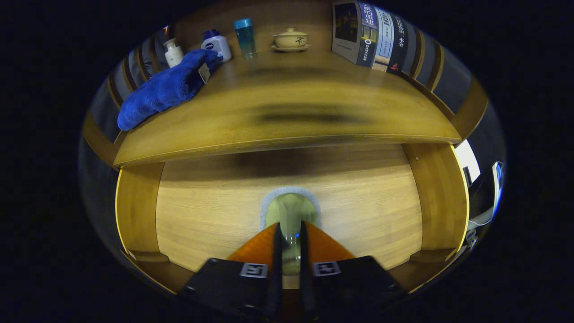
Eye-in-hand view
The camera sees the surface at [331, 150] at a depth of 23.5 cm.
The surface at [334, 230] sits 17.5 cm from the camera.
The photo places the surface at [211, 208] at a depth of 19.6 cm.
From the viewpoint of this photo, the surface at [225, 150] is 10.2 cm away.
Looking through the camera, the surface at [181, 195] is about 20.6 cm away.
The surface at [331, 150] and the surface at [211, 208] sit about 22.1 cm from each other.
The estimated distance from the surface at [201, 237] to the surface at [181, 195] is 9.3 cm.
